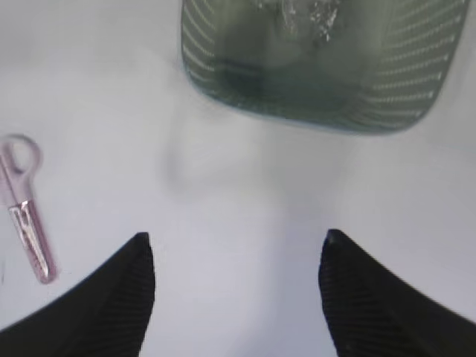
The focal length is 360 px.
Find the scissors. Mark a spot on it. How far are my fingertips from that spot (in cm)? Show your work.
Where the fingertips would meet: at (236, 241), depth ≈ 12.1 cm
Scissors: at (15, 178), depth ≈ 29.4 cm
Ahead = object depth − fingertip depth = 29.4 − 12.1 = 17.3 cm
Right of the fingertips ≈ -17.7 cm
Down from the fingertips ≈ -1.4 cm
Distance = √(ahead² + right² + down²) = √(17.3² + (-17.7)² + (-1.4)²) = 24.8 cm
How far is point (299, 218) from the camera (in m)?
0.297
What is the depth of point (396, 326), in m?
0.069
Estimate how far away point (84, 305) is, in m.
0.077
